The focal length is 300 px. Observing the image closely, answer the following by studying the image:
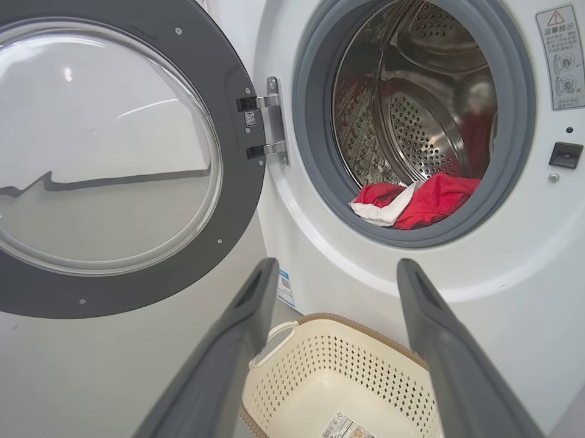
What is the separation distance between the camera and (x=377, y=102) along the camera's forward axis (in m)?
0.78

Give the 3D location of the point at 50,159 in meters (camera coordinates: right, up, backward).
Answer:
(-0.287, 0.070, -0.386)

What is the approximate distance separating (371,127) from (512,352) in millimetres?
596

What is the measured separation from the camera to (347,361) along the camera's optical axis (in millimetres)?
556

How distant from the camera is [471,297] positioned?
351mm

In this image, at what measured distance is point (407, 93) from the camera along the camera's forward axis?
718 millimetres

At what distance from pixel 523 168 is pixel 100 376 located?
0.86m

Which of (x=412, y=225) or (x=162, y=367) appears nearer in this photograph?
(x=412, y=225)

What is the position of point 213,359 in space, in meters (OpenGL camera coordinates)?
(-0.017, -0.031, -0.065)

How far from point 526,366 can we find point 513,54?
351 mm

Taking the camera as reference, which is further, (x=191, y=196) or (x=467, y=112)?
(x=467, y=112)

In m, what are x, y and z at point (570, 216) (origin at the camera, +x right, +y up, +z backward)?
(0.265, 0.004, -0.253)

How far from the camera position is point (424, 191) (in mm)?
432

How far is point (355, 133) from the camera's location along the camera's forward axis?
730mm

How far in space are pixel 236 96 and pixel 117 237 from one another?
269 mm

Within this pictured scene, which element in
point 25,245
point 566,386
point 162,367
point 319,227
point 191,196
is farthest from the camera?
point 162,367

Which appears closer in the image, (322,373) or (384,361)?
(384,361)

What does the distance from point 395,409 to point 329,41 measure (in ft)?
1.98

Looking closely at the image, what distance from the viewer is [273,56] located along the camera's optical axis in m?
0.48

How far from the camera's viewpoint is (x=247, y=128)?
1.626 ft

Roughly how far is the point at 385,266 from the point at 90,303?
442mm

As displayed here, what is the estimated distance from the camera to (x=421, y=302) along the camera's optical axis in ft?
0.24

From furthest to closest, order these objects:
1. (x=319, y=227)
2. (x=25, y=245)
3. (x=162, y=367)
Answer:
(x=162, y=367)
(x=319, y=227)
(x=25, y=245)
